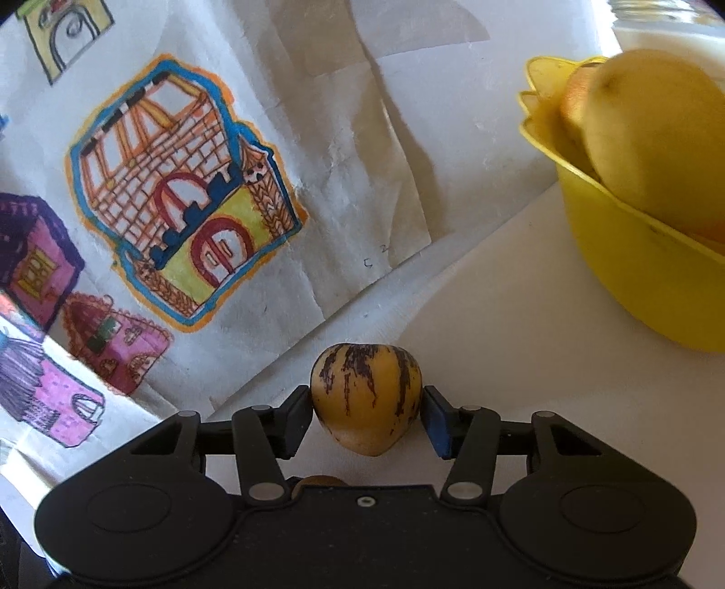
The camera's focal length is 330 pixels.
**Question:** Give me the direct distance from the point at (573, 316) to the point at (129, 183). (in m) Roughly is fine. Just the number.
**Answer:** 0.22

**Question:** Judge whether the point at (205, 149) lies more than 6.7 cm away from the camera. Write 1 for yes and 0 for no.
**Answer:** 1

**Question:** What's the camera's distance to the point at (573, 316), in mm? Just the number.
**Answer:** 159

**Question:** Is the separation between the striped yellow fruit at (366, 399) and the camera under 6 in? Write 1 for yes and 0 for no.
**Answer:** 1

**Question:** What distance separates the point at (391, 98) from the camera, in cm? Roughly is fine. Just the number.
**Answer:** 13

